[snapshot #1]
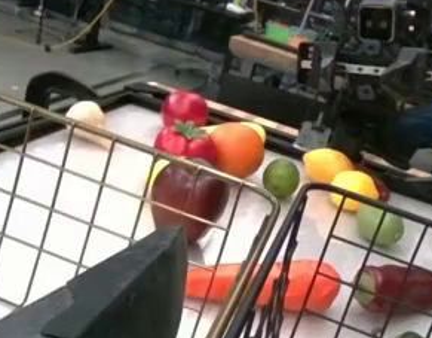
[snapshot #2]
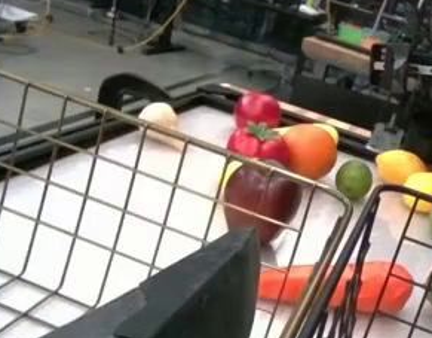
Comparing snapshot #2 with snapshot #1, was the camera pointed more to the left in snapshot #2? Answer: Yes
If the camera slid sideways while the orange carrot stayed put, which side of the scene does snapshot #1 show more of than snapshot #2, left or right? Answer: Right
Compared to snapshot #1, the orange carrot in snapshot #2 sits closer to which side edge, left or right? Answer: Right
